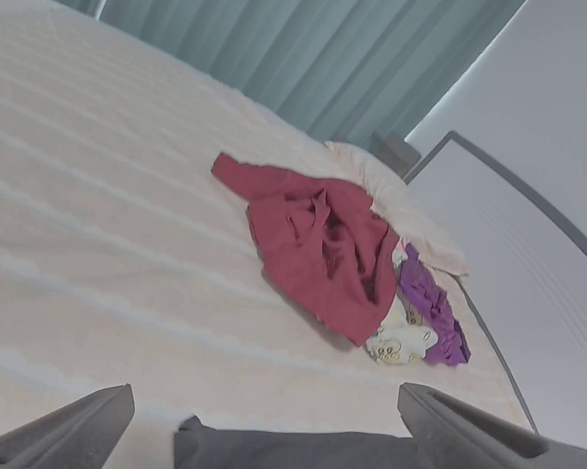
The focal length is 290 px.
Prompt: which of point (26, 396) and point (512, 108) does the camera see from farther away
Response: point (512, 108)

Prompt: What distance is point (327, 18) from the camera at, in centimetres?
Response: 123

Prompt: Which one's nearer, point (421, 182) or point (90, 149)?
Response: point (90, 149)

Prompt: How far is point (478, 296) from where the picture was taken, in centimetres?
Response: 91

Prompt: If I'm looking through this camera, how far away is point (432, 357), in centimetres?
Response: 48

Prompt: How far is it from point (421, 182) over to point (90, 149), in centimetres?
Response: 140

